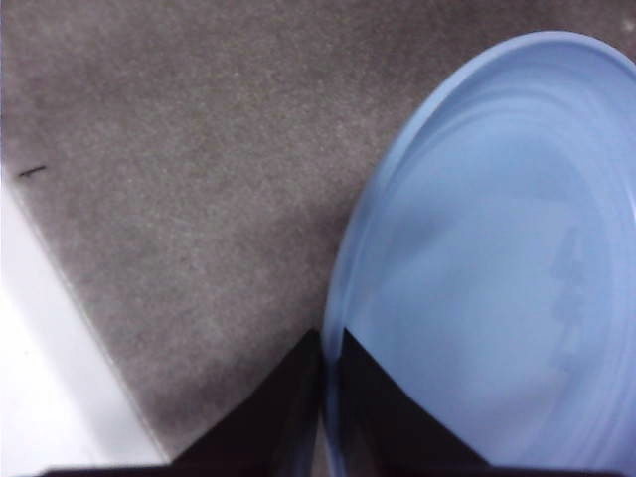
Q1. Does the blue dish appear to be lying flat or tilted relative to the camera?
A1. It appears tilted.

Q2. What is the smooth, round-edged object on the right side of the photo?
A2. A blue plate or shallow dish

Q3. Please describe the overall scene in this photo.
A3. A smooth blue plate or shallow dish occupies the right side of the view, close to the camera, above a mottled greyish-brown surface. Dark, blurred gripper tips appear at the bottom, against the rim of the blue object. A pale, whitish area lies along the lower left.

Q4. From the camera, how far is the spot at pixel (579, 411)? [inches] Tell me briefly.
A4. Somewhere near 6.9 inches.

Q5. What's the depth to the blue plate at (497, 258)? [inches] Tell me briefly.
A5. Roughly 6.1 inches from the viewpoint.

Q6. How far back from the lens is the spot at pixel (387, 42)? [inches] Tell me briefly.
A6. The camera is 7.3 inches from the spot at pixel (387, 42).

